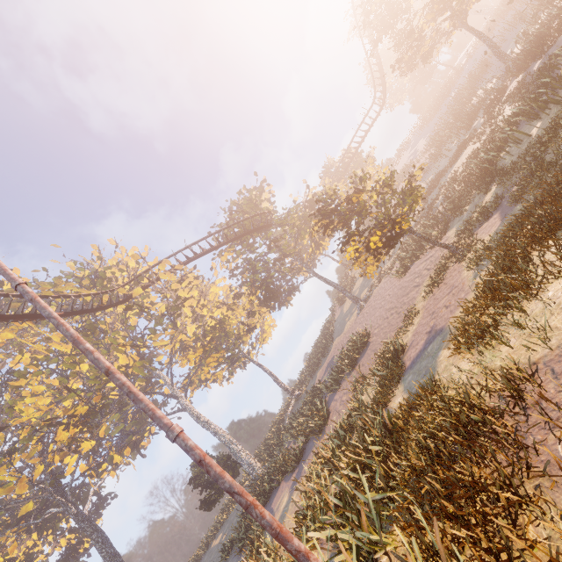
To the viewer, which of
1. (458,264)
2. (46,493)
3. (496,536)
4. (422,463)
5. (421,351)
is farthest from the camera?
(46,493)

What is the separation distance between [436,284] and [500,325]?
876 centimetres

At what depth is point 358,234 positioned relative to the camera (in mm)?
14234

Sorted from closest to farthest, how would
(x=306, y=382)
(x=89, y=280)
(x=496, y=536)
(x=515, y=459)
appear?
1. (x=496, y=536)
2. (x=515, y=459)
3. (x=89, y=280)
4. (x=306, y=382)

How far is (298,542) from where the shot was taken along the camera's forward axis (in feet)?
10.8

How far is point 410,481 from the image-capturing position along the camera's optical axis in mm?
5520

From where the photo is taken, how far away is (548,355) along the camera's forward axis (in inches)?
178

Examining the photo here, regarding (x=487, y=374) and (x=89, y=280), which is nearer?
(x=487, y=374)

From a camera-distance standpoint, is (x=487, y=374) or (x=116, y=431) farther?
(x=116, y=431)

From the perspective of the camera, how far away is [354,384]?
646 inches

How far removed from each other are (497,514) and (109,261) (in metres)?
38.0

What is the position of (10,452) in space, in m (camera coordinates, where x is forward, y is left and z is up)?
(20.00, 19.28, -12.22)

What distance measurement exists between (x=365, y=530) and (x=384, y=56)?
80.7 meters

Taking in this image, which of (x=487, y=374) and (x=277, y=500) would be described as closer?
(x=487, y=374)

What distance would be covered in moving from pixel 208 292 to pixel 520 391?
37.6 m

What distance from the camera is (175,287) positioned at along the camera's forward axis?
1138 inches

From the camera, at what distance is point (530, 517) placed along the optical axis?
3221 mm

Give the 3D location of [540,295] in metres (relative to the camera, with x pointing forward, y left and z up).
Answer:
(5.56, -5.14, -0.29)

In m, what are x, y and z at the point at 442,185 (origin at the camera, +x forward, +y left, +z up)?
(25.34, -14.53, 8.59)

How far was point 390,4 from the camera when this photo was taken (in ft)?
80.3

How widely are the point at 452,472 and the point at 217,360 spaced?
104 feet

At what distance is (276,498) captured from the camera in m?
18.9

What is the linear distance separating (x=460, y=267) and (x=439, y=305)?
2061mm
